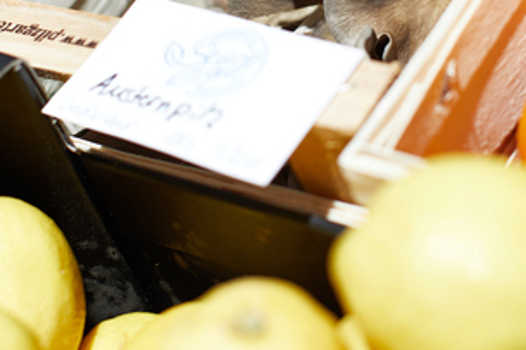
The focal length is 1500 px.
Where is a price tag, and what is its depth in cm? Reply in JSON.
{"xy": [204, 88], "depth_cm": 57.8}
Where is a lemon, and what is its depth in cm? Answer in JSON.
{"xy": [473, 275], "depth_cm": 46.5}
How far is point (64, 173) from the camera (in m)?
0.613
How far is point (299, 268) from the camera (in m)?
0.579
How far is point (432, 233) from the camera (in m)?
0.474
